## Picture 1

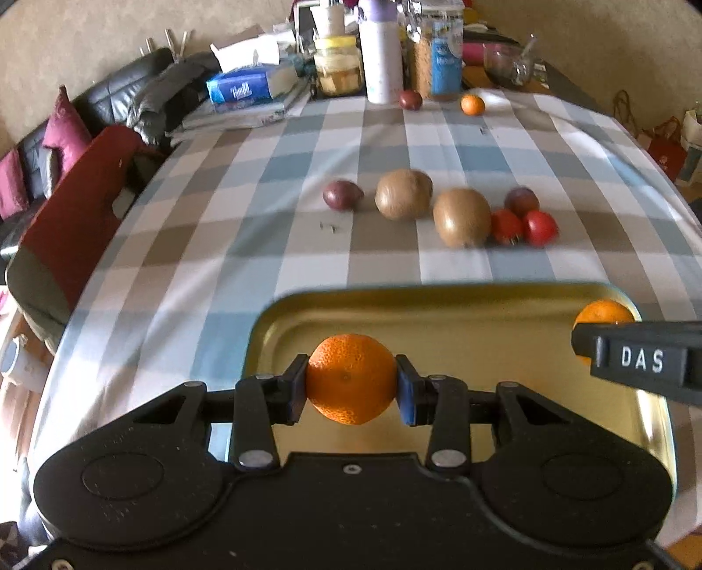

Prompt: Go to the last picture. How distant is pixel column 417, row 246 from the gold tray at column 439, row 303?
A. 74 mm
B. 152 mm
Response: A

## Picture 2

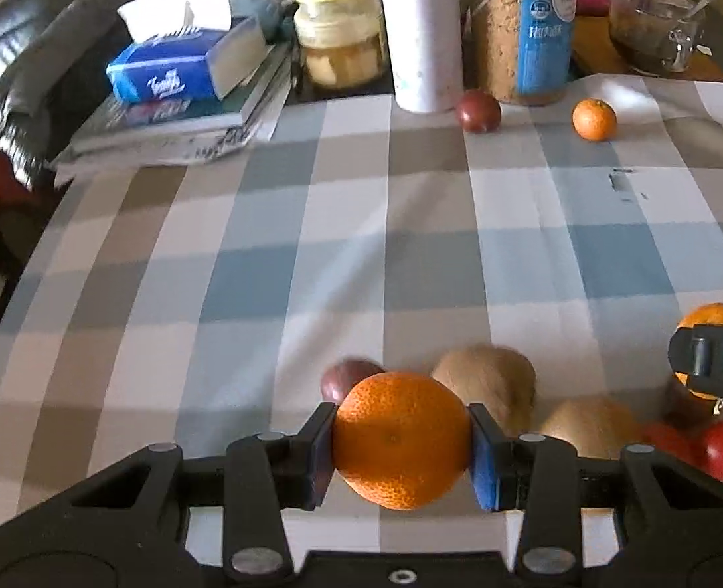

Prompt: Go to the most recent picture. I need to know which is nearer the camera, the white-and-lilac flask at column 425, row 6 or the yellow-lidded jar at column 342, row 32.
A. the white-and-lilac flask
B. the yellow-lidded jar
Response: A

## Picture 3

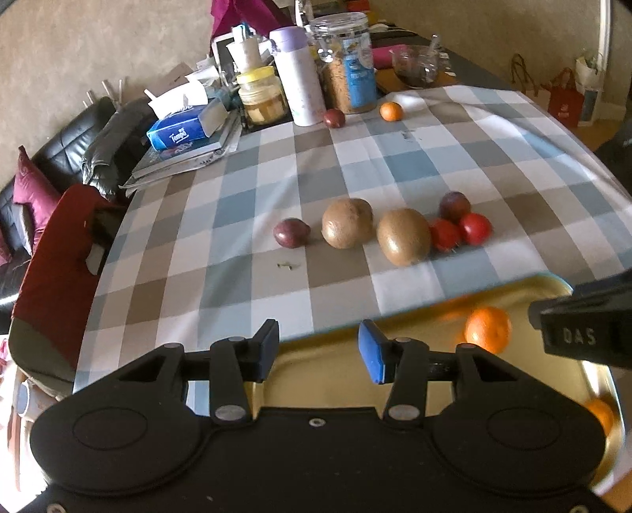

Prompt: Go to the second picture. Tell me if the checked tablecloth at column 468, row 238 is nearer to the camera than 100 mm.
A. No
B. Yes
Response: A

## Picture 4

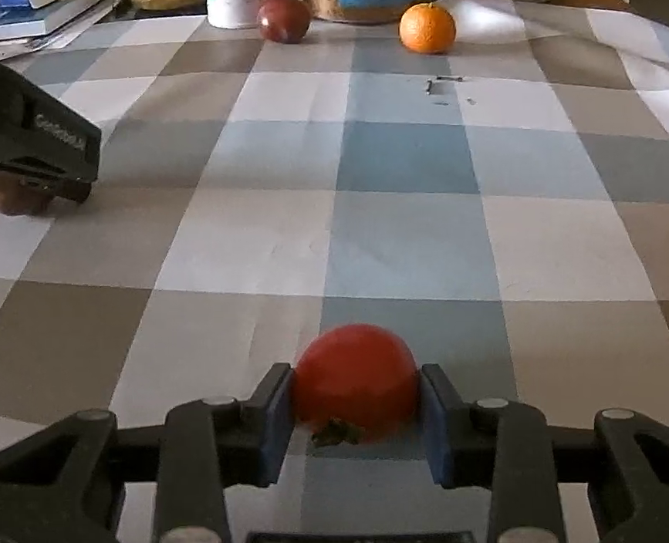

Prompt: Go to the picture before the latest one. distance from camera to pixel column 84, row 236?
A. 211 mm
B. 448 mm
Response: B

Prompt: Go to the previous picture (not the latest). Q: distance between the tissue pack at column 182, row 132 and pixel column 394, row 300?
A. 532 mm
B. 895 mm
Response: A

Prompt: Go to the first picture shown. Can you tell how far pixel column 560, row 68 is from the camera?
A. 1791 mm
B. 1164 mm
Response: B

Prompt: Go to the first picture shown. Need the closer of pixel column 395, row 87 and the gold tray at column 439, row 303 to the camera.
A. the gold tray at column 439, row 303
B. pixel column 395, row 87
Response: A

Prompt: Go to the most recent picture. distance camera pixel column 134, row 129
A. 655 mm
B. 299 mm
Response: B

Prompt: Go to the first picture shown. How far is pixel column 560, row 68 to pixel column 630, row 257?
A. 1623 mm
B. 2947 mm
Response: A

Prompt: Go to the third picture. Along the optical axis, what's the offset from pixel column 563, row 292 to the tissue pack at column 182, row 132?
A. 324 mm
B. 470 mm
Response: A

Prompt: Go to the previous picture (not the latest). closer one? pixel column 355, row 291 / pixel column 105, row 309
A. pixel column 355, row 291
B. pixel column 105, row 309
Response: A

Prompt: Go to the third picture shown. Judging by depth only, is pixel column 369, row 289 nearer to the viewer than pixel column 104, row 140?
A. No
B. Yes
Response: B

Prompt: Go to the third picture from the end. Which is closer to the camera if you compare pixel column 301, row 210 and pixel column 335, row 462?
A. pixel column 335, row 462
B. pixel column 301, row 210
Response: A

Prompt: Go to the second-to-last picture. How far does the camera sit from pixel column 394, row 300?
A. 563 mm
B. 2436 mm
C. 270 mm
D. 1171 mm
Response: C

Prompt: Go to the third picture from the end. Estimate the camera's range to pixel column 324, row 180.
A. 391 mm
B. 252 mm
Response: A

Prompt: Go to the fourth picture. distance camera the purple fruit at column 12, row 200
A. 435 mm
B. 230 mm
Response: B

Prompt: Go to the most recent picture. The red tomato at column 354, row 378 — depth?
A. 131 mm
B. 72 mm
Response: A

